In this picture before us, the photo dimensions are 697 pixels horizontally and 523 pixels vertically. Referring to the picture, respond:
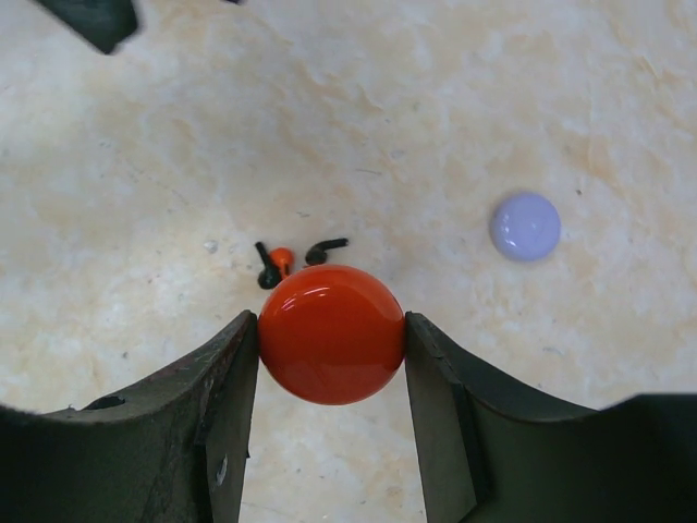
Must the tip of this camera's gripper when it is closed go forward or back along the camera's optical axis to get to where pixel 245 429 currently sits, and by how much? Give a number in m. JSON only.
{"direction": "back", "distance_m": 0.029}

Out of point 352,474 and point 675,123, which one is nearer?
point 352,474

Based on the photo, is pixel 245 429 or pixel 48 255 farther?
pixel 48 255

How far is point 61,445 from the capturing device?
0.143 feet

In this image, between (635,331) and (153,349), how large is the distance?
35.5cm

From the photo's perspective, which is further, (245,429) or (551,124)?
(551,124)

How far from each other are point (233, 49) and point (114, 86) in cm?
8.3

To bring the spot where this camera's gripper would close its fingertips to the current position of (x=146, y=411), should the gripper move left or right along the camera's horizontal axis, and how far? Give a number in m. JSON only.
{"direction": "left", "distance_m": 0.028}

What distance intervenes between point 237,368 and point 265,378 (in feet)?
0.614

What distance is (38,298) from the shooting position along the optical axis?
0.271 meters

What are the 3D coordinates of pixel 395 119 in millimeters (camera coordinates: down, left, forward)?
(-105, -34, 307)

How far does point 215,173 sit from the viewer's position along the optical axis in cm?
28.9

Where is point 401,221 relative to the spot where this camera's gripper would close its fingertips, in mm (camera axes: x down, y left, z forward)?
(-51, -41, 156)

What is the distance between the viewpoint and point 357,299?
13.0 cm

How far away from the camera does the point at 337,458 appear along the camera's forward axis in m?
0.293

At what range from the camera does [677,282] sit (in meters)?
0.335

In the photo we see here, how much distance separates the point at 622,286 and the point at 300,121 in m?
0.274

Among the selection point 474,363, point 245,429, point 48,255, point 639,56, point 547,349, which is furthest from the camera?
point 639,56

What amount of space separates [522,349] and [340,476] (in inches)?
6.28

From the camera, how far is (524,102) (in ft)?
1.056

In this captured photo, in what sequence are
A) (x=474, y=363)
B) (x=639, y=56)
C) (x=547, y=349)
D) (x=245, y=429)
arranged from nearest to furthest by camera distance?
(x=474, y=363), (x=245, y=429), (x=547, y=349), (x=639, y=56)

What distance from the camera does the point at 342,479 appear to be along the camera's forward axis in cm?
29.3

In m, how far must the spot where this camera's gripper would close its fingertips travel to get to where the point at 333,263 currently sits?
0.150

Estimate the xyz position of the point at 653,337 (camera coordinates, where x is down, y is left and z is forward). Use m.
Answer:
(0.056, -0.239, 0.330)

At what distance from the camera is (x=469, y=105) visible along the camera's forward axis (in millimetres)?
316

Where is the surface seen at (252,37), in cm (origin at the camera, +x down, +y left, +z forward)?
(-15.9, 6.7, 29.6)

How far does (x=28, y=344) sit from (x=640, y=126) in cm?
47.0
